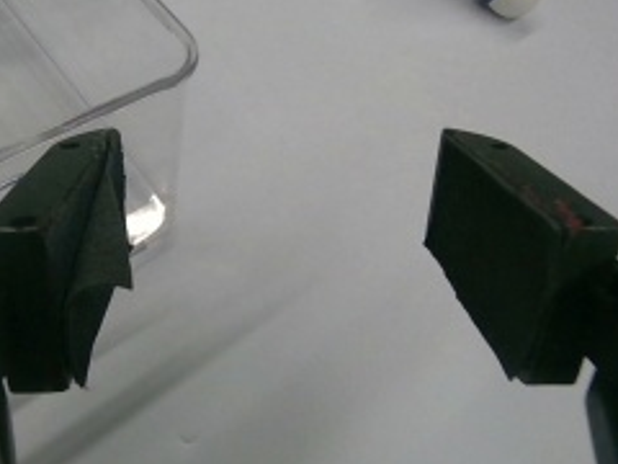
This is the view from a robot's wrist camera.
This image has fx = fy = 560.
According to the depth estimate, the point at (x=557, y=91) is 26.6cm from the camera.
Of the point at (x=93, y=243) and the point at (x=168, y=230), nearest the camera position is the point at (x=93, y=243).
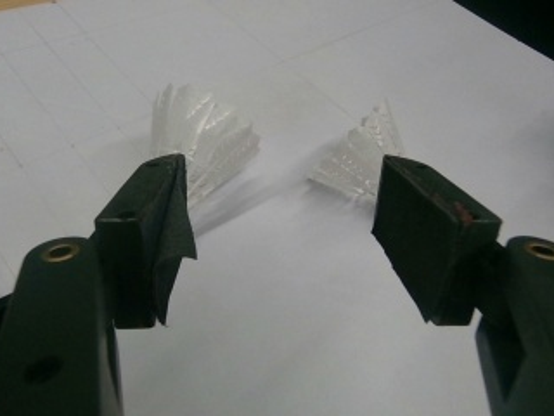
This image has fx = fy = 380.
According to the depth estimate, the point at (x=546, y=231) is 26.5cm from the camera.
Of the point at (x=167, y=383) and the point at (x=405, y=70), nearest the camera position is the point at (x=167, y=383).
